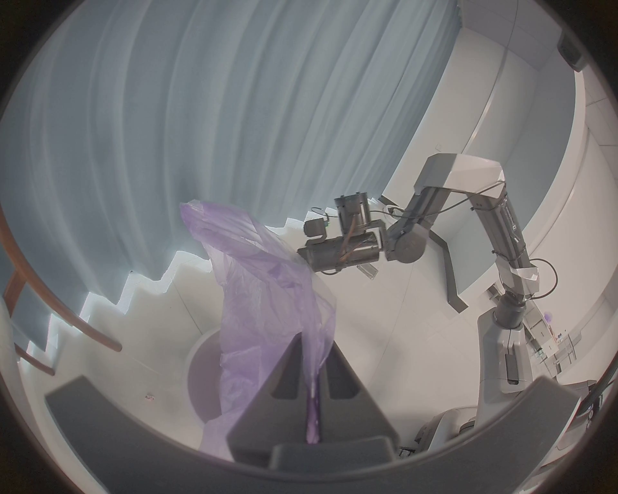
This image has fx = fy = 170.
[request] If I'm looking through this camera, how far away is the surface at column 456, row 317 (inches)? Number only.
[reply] 34.2
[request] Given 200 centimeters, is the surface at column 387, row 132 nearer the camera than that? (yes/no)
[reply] Yes.
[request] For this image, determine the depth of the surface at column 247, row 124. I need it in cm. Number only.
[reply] 43.7
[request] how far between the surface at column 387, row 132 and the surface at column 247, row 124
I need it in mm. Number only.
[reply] 1075
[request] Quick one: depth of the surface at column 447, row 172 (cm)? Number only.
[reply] 20.4
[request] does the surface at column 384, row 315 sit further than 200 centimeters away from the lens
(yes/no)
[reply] No.
